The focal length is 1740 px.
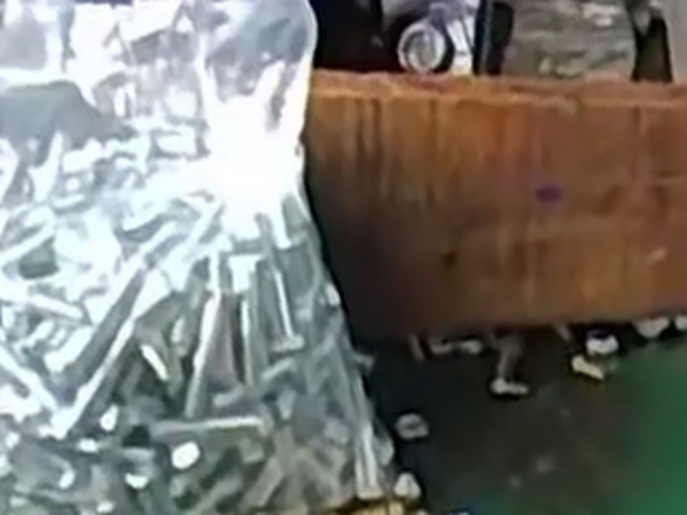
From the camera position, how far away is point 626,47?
0.730 metres

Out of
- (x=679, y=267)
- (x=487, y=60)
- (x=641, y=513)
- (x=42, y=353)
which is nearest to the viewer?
(x=42, y=353)

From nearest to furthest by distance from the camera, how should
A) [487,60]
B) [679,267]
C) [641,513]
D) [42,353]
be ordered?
[42,353]
[641,513]
[679,267]
[487,60]

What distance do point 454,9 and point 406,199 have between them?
11.7 cm

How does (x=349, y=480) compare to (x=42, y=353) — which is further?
(x=349, y=480)

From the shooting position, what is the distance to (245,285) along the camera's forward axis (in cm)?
44.6

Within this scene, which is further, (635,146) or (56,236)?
(635,146)

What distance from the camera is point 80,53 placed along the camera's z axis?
475mm

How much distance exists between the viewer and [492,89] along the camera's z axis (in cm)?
51.2

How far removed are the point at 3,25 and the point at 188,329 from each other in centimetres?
13.9

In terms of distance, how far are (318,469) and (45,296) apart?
0.100m

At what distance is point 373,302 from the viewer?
21.80 inches

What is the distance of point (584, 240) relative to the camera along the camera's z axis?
0.534 meters

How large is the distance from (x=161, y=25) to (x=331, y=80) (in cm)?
6.6

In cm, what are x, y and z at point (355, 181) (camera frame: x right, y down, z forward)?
(0.4, -2.3, 53.3)

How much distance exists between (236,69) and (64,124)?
0.239ft

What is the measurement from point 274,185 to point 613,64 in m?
0.290

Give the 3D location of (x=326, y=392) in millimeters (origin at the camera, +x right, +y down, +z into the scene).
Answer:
(-5, 37, 482)

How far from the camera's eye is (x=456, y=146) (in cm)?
52.4

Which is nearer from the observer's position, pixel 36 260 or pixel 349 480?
pixel 36 260

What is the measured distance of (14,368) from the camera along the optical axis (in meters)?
0.426

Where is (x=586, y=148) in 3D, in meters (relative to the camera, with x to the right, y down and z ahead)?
(0.073, -0.033, 0.520)

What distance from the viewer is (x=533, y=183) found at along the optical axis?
0.528 meters
